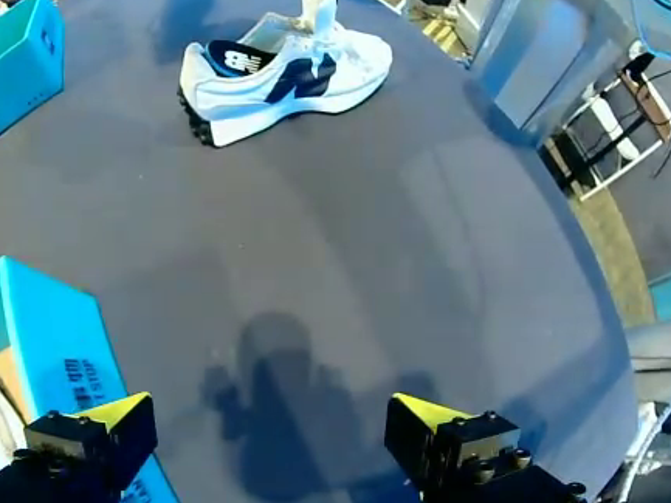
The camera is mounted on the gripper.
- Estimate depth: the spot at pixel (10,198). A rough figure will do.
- 12 in
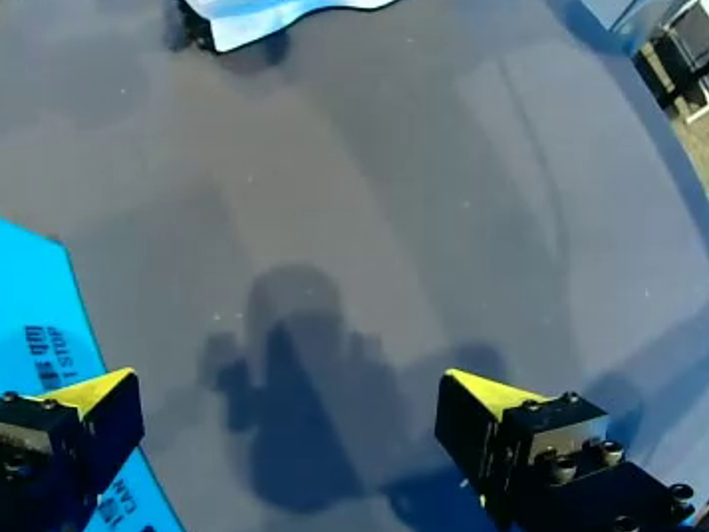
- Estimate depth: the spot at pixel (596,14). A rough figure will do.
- 26 in
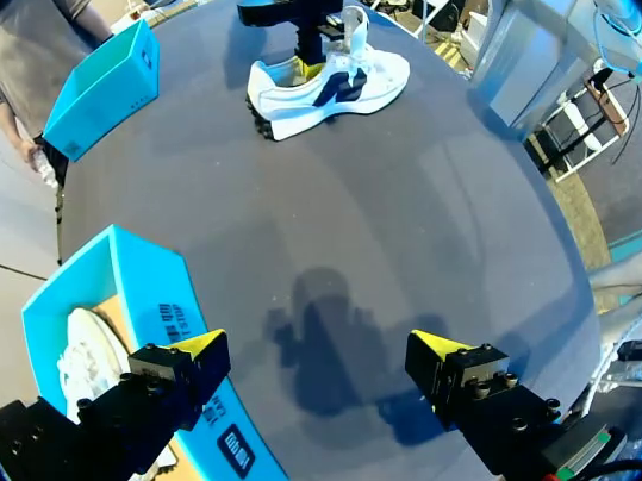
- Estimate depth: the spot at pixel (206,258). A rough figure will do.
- 13 in
